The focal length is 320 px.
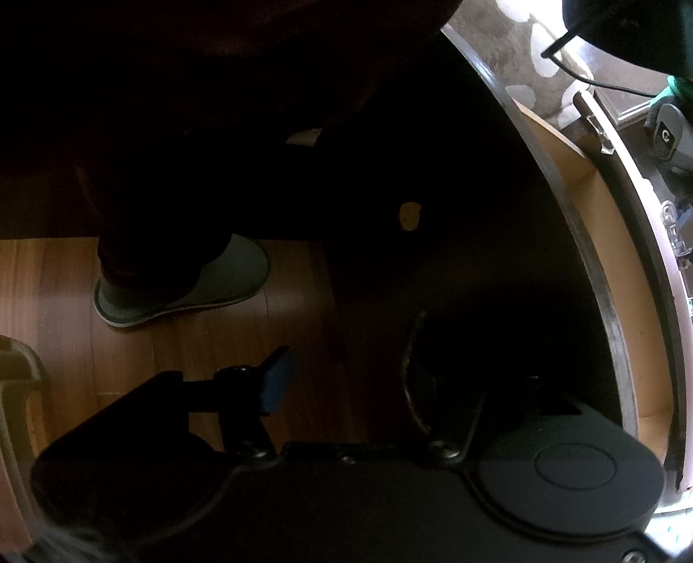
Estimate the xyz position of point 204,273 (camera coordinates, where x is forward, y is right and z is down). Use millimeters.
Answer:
(338, -164, -13)

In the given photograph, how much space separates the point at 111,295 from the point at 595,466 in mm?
401

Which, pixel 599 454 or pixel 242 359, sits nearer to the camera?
pixel 599 454

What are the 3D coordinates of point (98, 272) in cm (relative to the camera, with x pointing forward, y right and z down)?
(32.5, -32.6, -1.6)

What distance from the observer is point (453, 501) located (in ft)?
0.136

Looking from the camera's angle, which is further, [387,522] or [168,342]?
[168,342]

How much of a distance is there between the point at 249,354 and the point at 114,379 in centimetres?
17.5

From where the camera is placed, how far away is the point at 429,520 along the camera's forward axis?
0.125 feet

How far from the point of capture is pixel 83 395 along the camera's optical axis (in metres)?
0.263

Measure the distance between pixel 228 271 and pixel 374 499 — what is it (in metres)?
0.348

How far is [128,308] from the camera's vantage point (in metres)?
0.298

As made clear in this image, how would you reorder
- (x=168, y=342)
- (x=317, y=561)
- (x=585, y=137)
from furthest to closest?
(x=168, y=342) > (x=585, y=137) > (x=317, y=561)

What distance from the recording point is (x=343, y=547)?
0.034 meters

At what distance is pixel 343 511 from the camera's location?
4.1 centimetres

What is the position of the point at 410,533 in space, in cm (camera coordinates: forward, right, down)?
(3.6, 0.9, 3.6)

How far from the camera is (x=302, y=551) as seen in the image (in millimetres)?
33

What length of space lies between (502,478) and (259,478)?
0.042 metres

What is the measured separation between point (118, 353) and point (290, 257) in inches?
10.37

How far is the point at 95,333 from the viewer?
29.8 centimetres

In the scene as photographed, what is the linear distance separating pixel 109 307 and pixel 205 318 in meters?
0.124

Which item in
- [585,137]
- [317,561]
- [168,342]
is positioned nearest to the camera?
[317,561]

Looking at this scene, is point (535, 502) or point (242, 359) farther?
point (242, 359)

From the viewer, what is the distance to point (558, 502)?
0.115 feet
